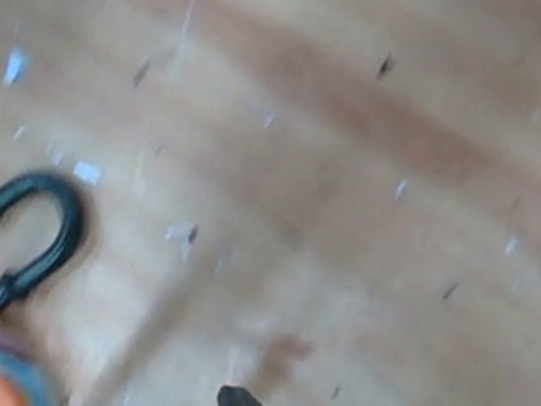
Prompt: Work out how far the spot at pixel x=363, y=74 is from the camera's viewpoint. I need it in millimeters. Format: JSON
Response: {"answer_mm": 226}

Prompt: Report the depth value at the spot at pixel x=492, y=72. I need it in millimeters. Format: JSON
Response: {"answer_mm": 218}

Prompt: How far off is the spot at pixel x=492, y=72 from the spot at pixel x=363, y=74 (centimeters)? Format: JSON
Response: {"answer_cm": 3.0}

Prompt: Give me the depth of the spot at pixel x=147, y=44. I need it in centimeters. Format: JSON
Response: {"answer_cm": 24.4}

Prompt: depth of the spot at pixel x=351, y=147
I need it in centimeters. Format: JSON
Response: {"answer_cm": 22.6}

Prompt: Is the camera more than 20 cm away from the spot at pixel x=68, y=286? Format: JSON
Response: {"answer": true}

